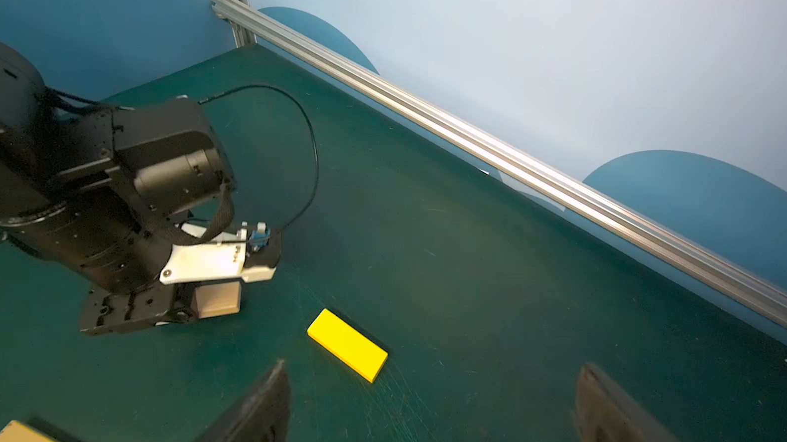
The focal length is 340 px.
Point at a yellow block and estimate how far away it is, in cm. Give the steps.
Position in the image: (329, 329)
Edge pixels: (315, 319), (380, 369)
Size in the image = sqrt((380 - 315)^2 + (369 - 319)^2) = 82 px
Actual size ≈ 9.4 cm
Distance = focal length * actual size / size in the image = 340 * 9.4 / 82 = 39.0 cm
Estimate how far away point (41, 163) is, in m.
0.19
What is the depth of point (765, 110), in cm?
36.5
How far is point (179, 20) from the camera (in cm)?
63.7
